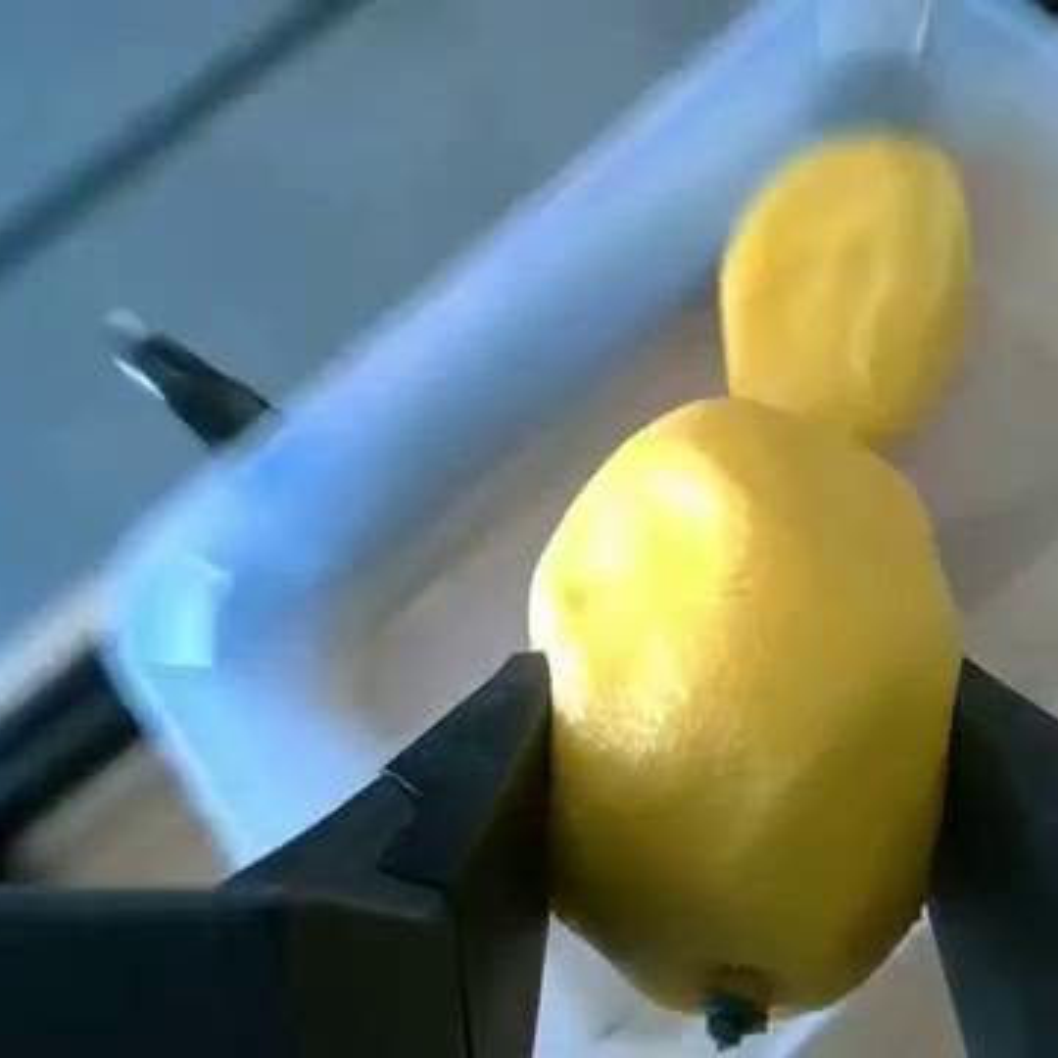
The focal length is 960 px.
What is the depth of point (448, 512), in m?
0.21
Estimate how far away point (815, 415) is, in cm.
16.9
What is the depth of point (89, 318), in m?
1.43
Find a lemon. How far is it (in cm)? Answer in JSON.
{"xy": [750, 706], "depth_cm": 8.1}
